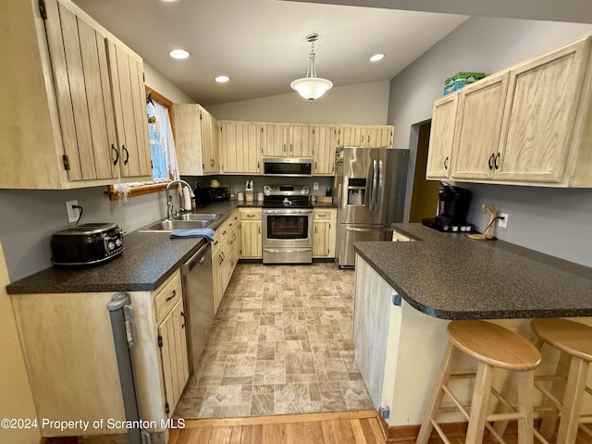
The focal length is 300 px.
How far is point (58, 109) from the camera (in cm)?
127.1
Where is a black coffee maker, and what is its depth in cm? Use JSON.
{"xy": [451, 209], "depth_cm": 237.5}
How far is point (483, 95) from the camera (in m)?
1.875
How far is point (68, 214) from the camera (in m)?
1.620
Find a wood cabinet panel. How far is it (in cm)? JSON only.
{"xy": [542, 116], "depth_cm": 153.4}
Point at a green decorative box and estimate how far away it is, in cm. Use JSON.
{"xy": [461, 80], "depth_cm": 215.2}
